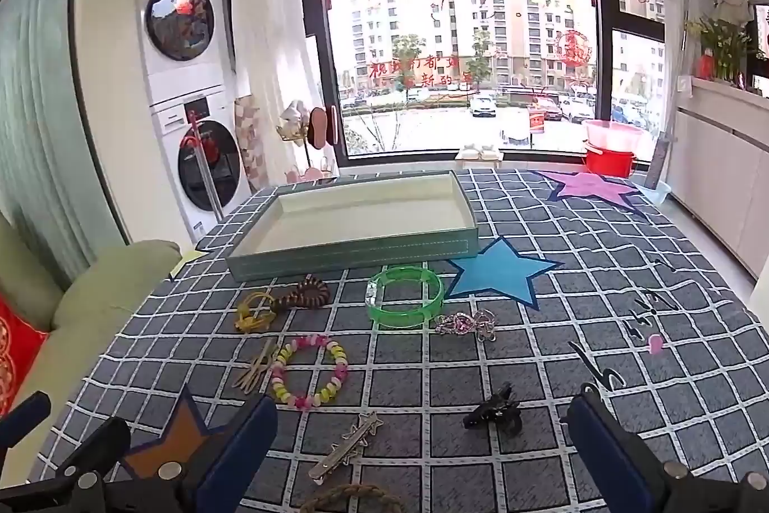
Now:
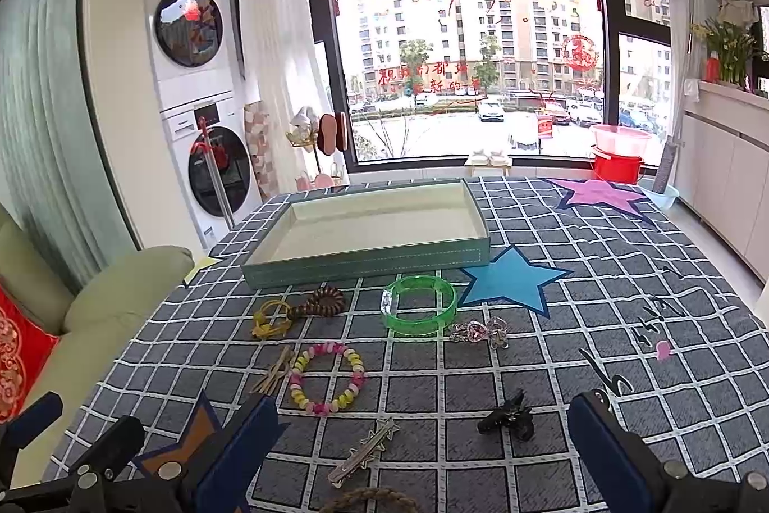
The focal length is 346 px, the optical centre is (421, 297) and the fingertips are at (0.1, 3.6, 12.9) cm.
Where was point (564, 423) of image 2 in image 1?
[554, 418]
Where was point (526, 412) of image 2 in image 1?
[513, 406]
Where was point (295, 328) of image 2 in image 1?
[279, 320]
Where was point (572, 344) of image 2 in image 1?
[562, 337]
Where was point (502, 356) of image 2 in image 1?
[489, 349]
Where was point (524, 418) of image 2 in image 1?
[511, 413]
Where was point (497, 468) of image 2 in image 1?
[483, 465]
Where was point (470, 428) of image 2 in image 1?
[456, 423]
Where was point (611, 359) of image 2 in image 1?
[602, 353]
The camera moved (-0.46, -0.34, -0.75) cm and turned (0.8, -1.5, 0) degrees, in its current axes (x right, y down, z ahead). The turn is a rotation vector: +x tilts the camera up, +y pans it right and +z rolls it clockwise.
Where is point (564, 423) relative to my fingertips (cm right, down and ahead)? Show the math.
In image 1: (554, 418)
Lens distortion: too large to triangulate
Depth by eye ≈ 21.1 cm
Right of the camera ≈ 9.8 cm
Down from the camera ≈ 8.6 cm
Offset = (right, down, depth) - fingertips = (9.8, 8.6, 21.1) - (0.1, 3.6, 12.9) = (9.7, 5.0, 8.2) cm
Between the fingers? no
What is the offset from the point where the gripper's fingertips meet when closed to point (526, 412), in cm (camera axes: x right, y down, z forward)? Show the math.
In image 1: (513, 406)
Lens distortion: small
Without the rotation = (513, 406) rotated by (-0.8, 1.5, 0) degrees = (523, 412)
Parallax in x = 523 - 526 = -3 px, too small to triangulate
Depth by eye ≈ 20.7 cm
Right of the camera ≈ 6.8 cm
Down from the camera ≈ 7.4 cm
Offset = (right, down, depth) - fingertips = (6.8, 7.4, 20.7) - (0.1, 3.6, 12.9) = (6.7, 3.8, 7.8) cm
Between the fingers? no
